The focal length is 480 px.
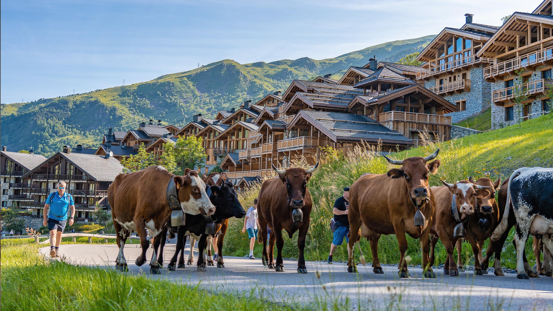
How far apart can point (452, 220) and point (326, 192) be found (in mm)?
8823

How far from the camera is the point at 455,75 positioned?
56688mm

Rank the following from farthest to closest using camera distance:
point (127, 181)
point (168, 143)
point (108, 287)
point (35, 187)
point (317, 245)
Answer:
1. point (35, 187)
2. point (168, 143)
3. point (317, 245)
4. point (127, 181)
5. point (108, 287)

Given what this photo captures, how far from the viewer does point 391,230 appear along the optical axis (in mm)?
8344

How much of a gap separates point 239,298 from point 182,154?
57.1 m

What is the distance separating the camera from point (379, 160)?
1772cm

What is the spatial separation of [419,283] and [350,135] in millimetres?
30680

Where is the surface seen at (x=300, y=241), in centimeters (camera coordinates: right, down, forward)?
(45, 160, 887)

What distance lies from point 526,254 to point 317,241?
6.55m

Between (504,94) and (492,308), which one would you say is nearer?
(492,308)

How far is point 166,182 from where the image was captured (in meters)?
8.99

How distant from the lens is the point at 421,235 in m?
7.57

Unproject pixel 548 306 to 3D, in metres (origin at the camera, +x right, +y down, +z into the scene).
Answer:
(2.50, 1.38, 4.39)

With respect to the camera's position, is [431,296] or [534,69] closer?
[431,296]

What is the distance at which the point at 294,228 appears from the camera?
9.22m

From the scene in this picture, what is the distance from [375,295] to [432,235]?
4.91 metres

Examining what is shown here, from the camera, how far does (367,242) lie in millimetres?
14445

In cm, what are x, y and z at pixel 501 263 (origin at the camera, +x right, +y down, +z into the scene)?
(492, 236, 1048)

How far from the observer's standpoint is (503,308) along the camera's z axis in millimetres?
4750

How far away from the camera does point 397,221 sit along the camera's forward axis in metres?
7.80

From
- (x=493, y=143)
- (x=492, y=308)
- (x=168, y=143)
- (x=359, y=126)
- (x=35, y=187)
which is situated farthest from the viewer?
(x=35, y=187)

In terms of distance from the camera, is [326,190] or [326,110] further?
[326,110]

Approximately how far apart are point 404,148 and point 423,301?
35729mm
